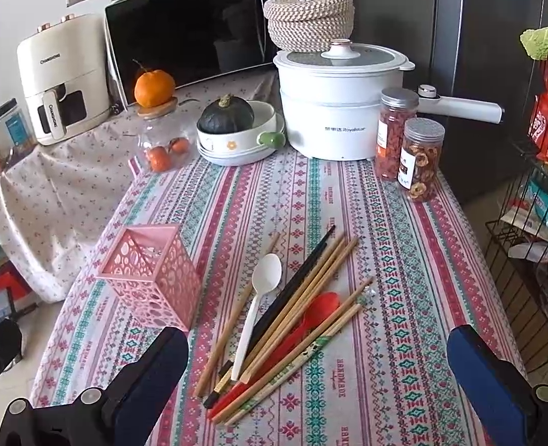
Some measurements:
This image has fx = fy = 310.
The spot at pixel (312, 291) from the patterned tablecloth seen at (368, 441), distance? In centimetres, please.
17.5

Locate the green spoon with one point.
Not visible.

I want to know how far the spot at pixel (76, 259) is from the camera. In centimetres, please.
68.6

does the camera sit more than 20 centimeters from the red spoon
Yes.

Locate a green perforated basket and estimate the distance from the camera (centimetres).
Not in view.

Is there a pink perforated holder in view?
Yes.

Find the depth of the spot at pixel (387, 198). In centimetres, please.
45.5

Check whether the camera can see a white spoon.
Yes.

